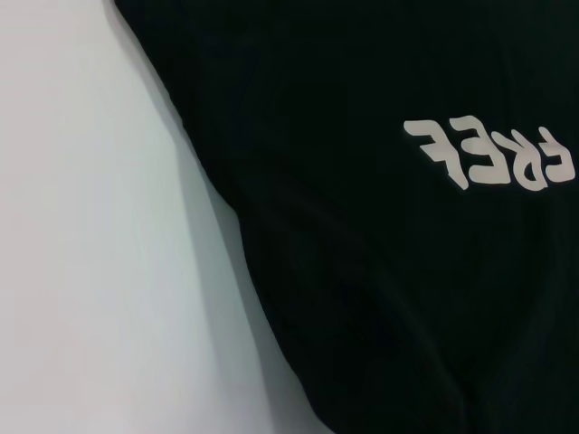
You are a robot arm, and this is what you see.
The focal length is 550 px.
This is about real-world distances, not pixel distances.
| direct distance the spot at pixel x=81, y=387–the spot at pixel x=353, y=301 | 5 inches. |
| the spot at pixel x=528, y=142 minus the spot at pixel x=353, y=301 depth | 6 inches. |
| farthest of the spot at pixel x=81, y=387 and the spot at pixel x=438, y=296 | The spot at pixel x=438, y=296. |
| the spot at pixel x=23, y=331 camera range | 8 inches. |
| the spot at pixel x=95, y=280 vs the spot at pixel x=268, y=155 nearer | The spot at pixel x=95, y=280. |
